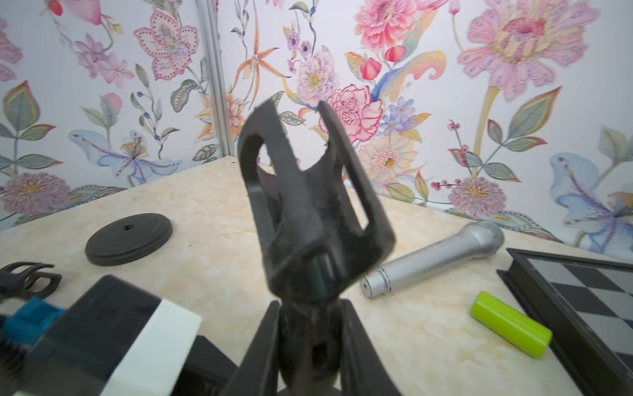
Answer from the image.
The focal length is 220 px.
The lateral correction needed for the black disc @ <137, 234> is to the left.
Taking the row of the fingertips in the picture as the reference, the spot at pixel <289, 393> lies below it.
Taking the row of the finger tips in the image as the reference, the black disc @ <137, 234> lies above it.
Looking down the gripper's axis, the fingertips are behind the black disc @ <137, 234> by 219mm.
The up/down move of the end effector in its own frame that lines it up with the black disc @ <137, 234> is 127mm down.
